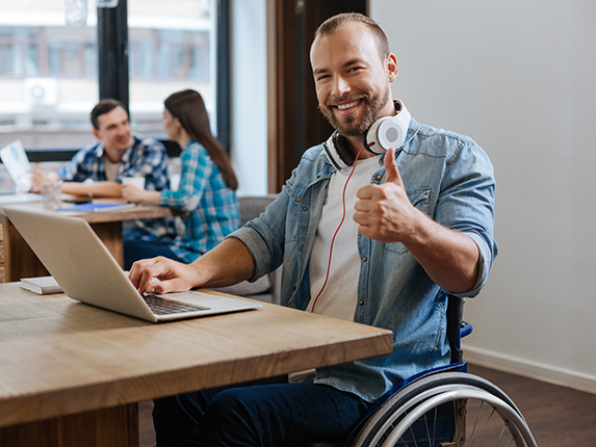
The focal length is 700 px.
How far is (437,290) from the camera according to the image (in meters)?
1.35

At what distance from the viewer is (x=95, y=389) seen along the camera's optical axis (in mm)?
762

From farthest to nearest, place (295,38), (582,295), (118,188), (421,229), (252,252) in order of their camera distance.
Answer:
(295,38)
(118,188)
(582,295)
(252,252)
(421,229)

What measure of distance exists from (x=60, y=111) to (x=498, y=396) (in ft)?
12.4

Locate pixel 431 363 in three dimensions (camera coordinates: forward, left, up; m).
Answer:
(1.35, -0.25, -0.27)

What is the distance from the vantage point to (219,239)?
3.22 meters

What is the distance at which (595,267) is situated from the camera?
2808mm

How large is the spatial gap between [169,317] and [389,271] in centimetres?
48

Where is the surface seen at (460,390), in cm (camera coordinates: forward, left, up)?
(118, -27, -28)

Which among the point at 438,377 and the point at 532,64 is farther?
the point at 532,64

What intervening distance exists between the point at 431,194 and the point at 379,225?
1.05ft

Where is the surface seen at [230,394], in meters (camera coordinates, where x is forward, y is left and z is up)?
(1.20, 0.12, -0.29)

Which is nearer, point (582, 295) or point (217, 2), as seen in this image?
point (582, 295)

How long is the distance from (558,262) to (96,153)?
2.40 metres

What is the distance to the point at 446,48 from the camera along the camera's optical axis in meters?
3.32

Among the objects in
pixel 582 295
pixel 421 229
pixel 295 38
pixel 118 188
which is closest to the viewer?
pixel 421 229

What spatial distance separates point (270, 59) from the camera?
174 inches

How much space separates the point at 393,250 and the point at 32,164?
3477 millimetres

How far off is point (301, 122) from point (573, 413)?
2462 mm

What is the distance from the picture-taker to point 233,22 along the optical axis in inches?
192

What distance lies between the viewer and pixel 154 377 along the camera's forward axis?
80 cm

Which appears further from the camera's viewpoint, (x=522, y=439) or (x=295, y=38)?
(x=295, y=38)

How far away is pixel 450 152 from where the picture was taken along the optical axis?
139cm
